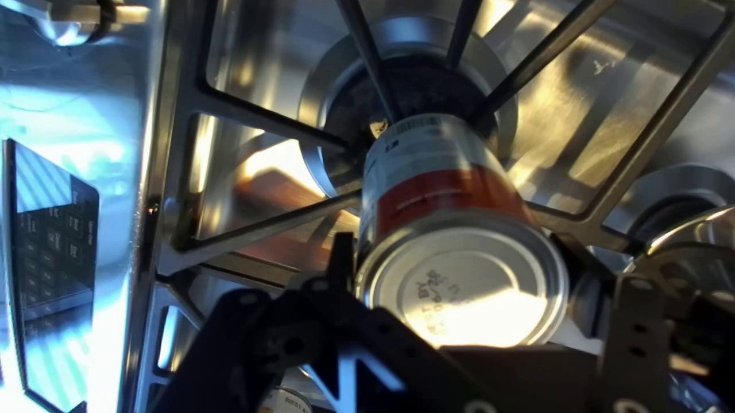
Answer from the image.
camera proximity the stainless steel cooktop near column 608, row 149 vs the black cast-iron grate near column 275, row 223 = black cast-iron grate
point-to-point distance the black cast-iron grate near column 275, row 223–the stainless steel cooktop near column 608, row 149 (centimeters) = 25
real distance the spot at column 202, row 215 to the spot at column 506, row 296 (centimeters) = 25
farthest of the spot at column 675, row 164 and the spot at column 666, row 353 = spot at column 675, row 164
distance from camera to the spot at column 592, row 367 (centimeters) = 9
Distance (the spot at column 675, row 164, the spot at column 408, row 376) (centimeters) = 33
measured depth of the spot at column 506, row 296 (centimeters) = 14
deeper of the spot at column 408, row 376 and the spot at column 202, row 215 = spot at column 202, row 215
